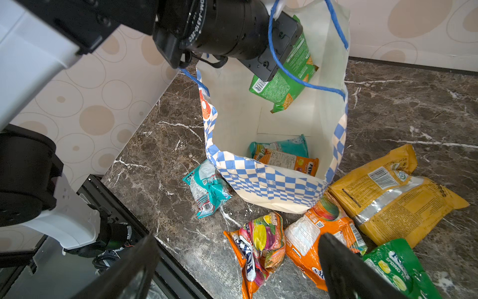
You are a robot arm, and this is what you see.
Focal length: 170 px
Which way is the green snack packet located at (x=284, y=83) from the fingertips, left or right, and how far? Give it in mm.
=> My estimate is 73 mm to the right.
Which way is the paper bag located at (x=271, y=181) from the fingertips, left or right, and how far? Give it in mm.
=> My estimate is 40 mm to the right.
Which way is the teal packet located at (x=283, y=144) from the fingertips, left or right, and how far? Give it in mm.
=> My estimate is 118 mm to the right.
I need the approach-axis distance from the fingertips to the paper bag located at (x=271, y=181). Give it in mm.
=> About 105 mm.
The teal packet located at (x=283, y=144) — depth? Give it in mm.
=> It's about 446 mm away.
